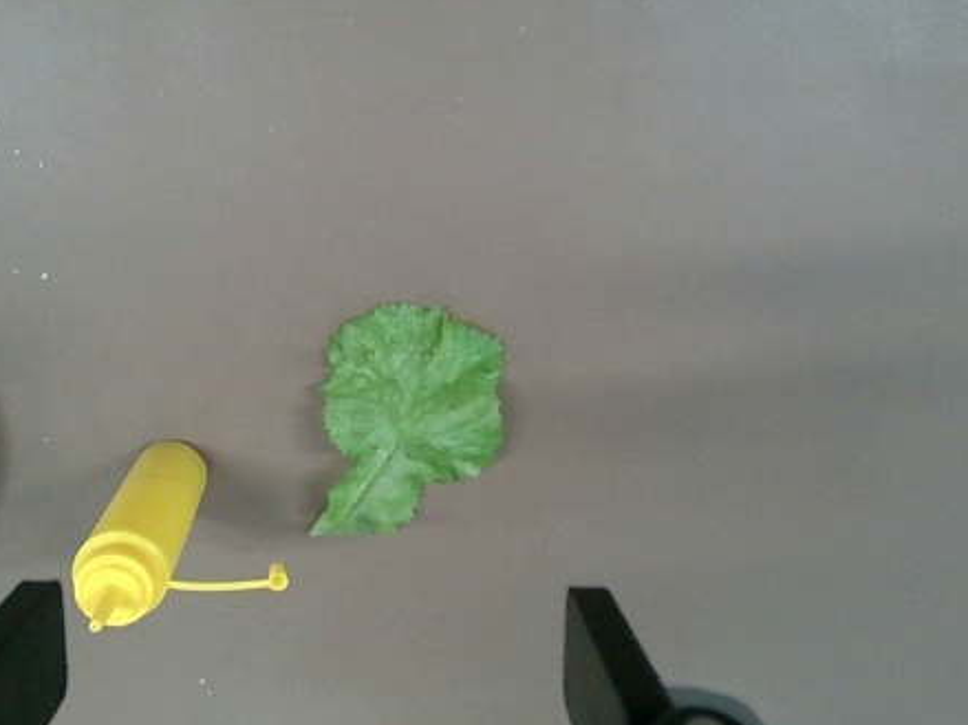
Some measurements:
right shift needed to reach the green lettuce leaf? Yes
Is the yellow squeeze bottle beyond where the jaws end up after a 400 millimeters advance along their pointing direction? No
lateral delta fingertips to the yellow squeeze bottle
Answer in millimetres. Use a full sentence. In the left-right direction, the yellow squeeze bottle is displaced from the claw by 110 millimeters left.
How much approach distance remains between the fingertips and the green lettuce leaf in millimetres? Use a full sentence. Along the tool axis, the green lettuce leaf sits beyond the tool tip by 368 millimeters.
